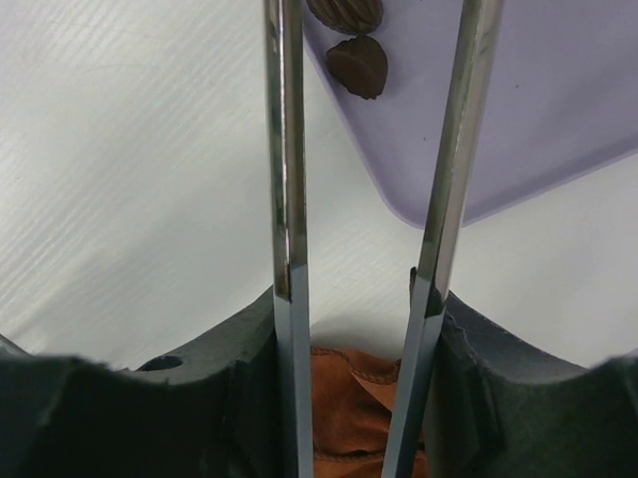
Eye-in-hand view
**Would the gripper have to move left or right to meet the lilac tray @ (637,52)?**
right

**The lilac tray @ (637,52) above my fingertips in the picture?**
yes

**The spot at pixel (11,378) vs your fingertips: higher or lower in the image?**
lower

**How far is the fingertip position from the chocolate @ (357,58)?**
0.103 meters

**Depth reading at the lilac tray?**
0.223 meters

